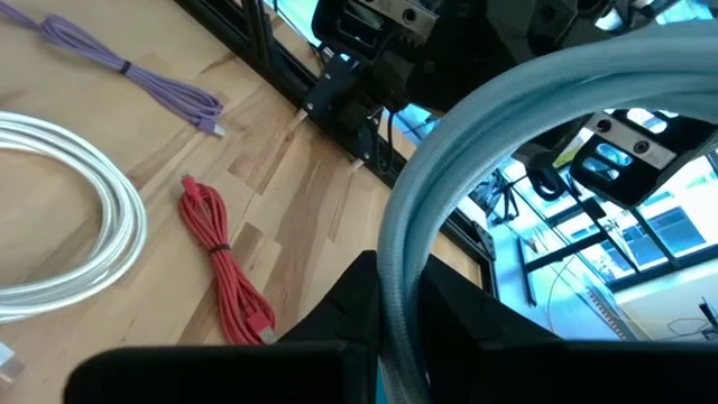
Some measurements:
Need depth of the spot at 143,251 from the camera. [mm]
269
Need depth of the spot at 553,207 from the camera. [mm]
3948
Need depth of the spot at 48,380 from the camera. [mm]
201
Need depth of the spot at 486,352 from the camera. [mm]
55
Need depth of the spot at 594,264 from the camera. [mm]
4208
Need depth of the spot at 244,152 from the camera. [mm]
393
